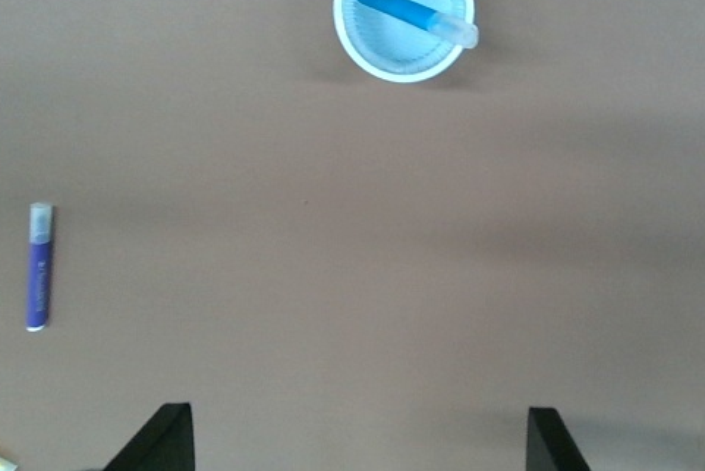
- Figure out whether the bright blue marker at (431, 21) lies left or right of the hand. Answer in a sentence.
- Measured against the claw, the bright blue marker at (431, 21) lies right.
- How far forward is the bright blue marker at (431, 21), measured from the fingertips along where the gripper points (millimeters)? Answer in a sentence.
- Measured along the approach axis, the fingertips are short of the bright blue marker at (431, 21) by 227 mm.
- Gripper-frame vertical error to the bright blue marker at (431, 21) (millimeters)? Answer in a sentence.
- For the arm to point straight at the bright blue marker at (431, 21), its up/down shift in gripper coordinates is 161 mm up.
